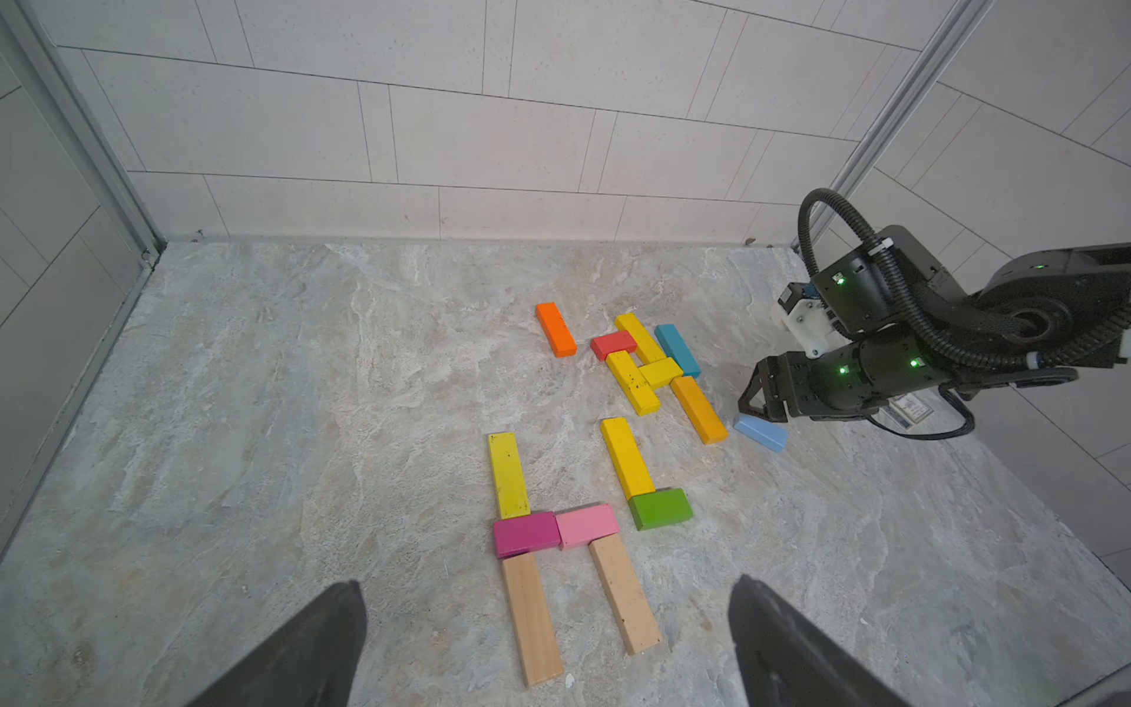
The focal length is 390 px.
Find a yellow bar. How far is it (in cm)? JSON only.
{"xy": [634, 477], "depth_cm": 41.2}
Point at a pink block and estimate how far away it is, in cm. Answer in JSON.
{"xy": [587, 524], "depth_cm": 37.2}
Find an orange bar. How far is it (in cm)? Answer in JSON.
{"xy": [563, 344], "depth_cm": 50.7}
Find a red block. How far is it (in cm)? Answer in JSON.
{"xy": [614, 342], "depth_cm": 52.7}
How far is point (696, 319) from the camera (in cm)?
61.0
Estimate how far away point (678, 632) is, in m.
0.343
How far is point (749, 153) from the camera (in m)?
0.676
